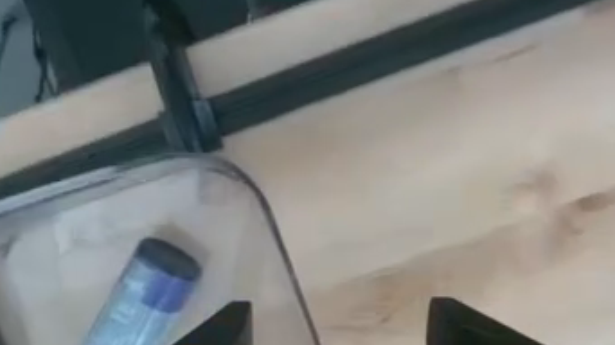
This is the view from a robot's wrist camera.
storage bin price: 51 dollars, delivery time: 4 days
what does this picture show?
a clear plastic bin with a blue and white cylindrical item in it, sitting on a light wooden surface with dark gripper tips at the bottom edge.
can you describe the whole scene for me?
it's a slightly blurry view of a pale wooden surface with brownish patches in the grain. a see-through bin on the left holds a blue cylinder with a dark end, and dark gripper tips poke in from the bottom. a black rail runs diagonally across the top, with some dark stuff behind it.
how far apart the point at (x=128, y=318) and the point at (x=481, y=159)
Straight line: 20.0 cm.
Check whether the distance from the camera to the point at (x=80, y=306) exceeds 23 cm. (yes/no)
Yes.
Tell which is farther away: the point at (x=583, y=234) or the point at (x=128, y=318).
Probably the point at (x=583, y=234).
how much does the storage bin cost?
the storage bin costs 51 dollars.
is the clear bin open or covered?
open
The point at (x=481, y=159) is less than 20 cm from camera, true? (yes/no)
No.
